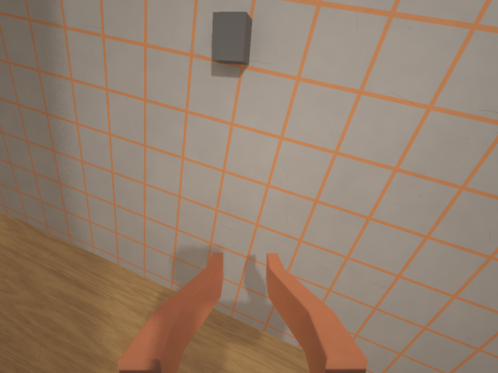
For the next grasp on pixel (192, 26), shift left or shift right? Left
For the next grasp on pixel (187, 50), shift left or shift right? Left
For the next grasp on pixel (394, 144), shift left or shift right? Right
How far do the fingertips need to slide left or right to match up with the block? Left 1.0cm
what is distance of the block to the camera Approximately 16.3cm
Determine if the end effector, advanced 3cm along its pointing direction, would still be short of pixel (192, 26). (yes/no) Yes
